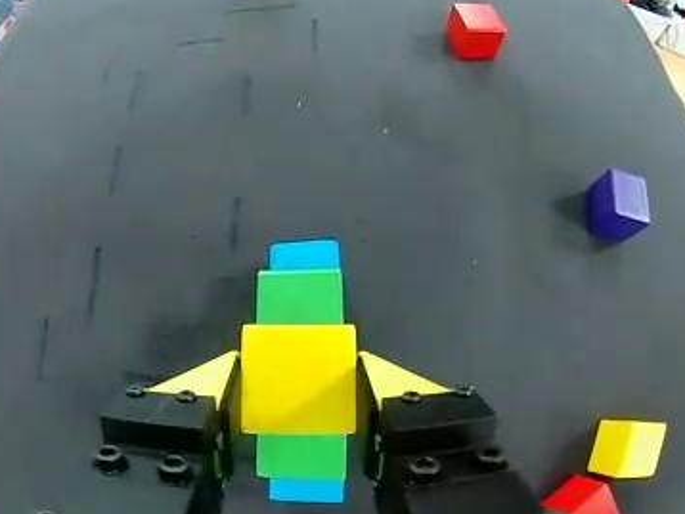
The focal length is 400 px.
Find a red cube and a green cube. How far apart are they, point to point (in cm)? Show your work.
Red cube: pixel (477, 33), depth ≈ 23.2 cm
Green cube: pixel (293, 297), depth ≈ 14.0 cm
Offset across the image ≈ 19.1 cm
Depth offset = 23.2 - 14.0 = 9.2 cm
Distance = √(offset across the image² + depth offset²) = √(19.1² + 9.2²) = 21.2 cm
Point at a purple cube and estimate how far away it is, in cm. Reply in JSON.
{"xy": [617, 201], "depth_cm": 17.1}
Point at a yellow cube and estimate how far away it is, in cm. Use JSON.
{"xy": [299, 367], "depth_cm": 9.9}
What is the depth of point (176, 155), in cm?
24.0
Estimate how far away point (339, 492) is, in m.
0.132
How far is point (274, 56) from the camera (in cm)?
26.9
